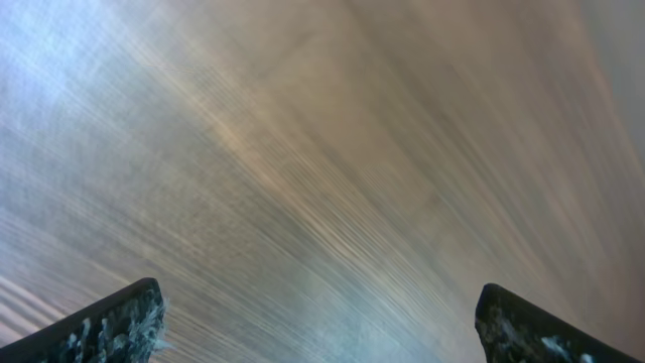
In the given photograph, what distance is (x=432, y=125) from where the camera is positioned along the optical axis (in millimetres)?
277

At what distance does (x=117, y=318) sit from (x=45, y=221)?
134mm

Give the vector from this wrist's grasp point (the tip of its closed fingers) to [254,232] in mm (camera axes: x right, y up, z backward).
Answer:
(-44, 1, -120)

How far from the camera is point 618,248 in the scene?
43.0cm

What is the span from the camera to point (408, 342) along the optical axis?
27.8 cm

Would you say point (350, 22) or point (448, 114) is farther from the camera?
point (448, 114)

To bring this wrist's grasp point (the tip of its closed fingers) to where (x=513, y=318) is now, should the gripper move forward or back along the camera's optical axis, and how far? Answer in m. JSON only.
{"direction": "back", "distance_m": 0.017}

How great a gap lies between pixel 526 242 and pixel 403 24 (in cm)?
25.6

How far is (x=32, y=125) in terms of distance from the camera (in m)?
0.16

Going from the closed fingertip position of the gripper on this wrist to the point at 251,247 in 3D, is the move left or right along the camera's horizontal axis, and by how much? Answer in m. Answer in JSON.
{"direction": "left", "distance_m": 0.046}

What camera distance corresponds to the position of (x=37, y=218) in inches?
6.51

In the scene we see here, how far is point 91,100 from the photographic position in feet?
0.57

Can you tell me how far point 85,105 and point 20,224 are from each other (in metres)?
0.07

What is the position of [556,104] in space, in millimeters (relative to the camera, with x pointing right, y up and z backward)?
(255, 85, -353)

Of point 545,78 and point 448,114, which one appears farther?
point 545,78

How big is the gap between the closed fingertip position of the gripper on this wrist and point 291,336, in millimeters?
156

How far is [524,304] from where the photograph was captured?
0.08 m

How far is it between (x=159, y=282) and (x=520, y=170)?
33.7cm

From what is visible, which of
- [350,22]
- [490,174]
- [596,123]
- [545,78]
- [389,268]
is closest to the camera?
[350,22]

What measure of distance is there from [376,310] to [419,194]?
0.10 m

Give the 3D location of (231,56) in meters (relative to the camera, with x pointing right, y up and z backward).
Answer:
(-0.057, 0.078, -0.203)

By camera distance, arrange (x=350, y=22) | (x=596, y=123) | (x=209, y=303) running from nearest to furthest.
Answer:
(x=209, y=303) → (x=350, y=22) → (x=596, y=123)

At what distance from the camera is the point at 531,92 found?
333 millimetres

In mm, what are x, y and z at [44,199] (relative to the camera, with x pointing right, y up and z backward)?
(-143, -8, -166)

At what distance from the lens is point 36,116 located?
0.16 m

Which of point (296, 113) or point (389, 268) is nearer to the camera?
point (296, 113)

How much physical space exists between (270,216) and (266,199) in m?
0.01
